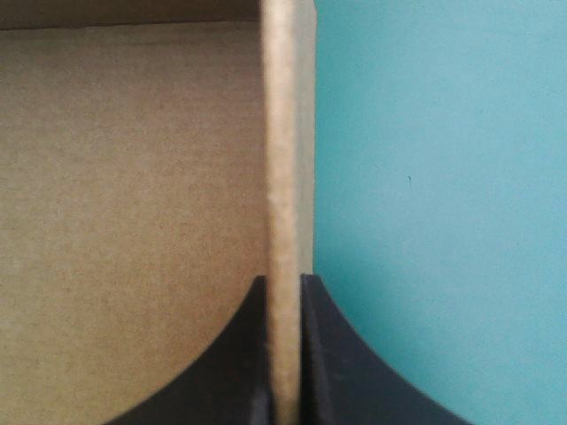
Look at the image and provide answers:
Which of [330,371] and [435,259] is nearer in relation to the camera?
[330,371]

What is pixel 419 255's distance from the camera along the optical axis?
37.1 cm

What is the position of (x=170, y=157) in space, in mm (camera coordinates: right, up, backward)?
(-42, 13, -164)

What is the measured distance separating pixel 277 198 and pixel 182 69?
0.334 ft

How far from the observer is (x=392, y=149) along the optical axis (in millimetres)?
403

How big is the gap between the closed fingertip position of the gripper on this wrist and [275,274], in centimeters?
4.5

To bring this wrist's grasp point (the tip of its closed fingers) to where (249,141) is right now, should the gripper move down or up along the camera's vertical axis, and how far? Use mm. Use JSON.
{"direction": "up", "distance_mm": 51}

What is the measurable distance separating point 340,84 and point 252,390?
398 millimetres

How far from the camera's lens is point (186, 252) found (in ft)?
0.550

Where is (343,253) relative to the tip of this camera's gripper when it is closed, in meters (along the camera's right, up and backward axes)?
(0.052, -0.022, -0.264)

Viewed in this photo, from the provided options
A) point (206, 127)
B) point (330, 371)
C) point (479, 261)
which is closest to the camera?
point (330, 371)

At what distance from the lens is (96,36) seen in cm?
16.2

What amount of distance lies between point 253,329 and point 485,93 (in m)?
0.380

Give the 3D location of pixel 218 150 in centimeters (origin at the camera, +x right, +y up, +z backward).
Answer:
(-2.4, 1.5, -16.2)

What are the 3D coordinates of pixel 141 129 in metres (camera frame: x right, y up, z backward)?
(-0.053, 0.023, -0.164)

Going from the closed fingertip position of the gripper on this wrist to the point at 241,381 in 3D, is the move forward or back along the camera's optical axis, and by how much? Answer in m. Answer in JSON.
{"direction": "back", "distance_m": 0.052}

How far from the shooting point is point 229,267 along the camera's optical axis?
0.547 ft

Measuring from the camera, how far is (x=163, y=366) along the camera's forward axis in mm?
176

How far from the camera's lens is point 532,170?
370mm

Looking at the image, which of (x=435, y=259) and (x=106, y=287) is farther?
(x=435, y=259)

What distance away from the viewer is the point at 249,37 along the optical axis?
0.516 ft

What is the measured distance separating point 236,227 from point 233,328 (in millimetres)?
77

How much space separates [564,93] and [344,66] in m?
0.195

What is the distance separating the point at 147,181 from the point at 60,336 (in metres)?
0.074

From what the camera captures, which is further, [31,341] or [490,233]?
[490,233]

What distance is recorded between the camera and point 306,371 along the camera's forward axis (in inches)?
3.31

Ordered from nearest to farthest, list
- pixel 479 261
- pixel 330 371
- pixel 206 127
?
1. pixel 330 371
2. pixel 206 127
3. pixel 479 261
